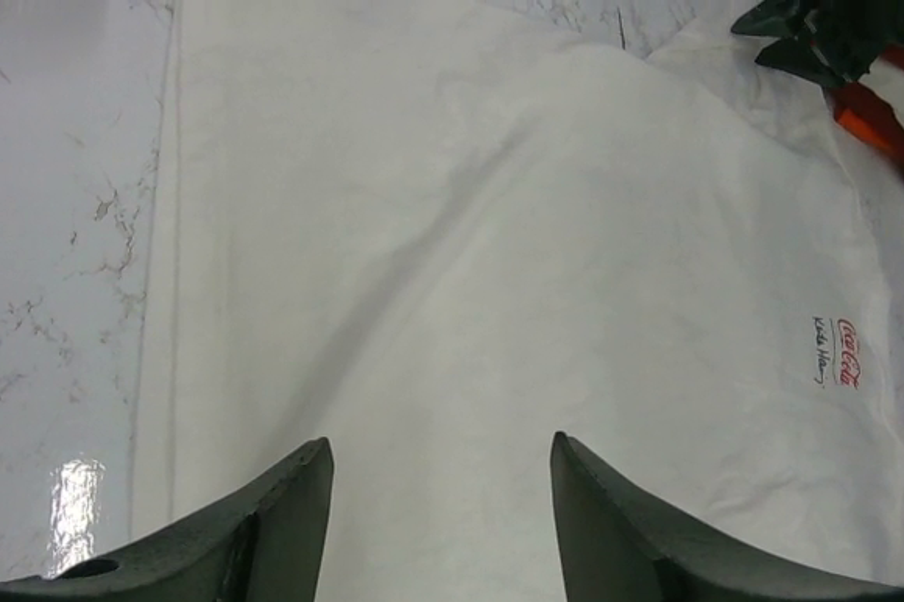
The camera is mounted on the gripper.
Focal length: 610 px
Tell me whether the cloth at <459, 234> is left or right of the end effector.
right
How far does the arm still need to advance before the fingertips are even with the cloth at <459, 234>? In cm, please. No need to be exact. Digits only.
25
